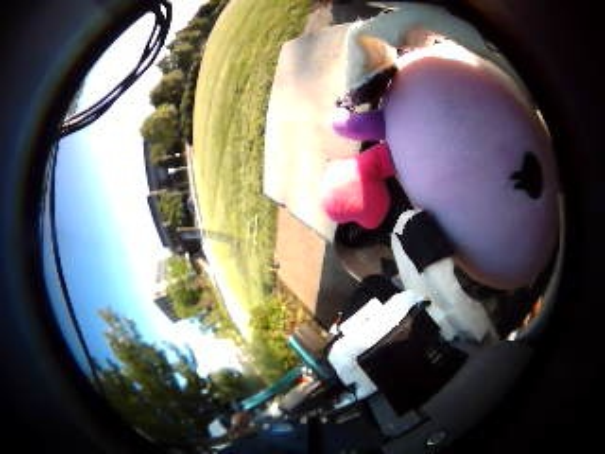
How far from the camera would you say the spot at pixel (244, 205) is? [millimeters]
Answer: about 2307 millimeters
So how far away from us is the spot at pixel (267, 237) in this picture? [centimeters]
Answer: about 197.6 centimeters
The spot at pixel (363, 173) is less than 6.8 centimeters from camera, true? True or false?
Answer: false
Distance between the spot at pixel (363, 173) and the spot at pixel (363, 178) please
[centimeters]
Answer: about 0.6 centimeters
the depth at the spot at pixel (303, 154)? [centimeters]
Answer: about 36.9 centimeters
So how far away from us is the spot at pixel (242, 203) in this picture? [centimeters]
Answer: about 236.7 centimeters
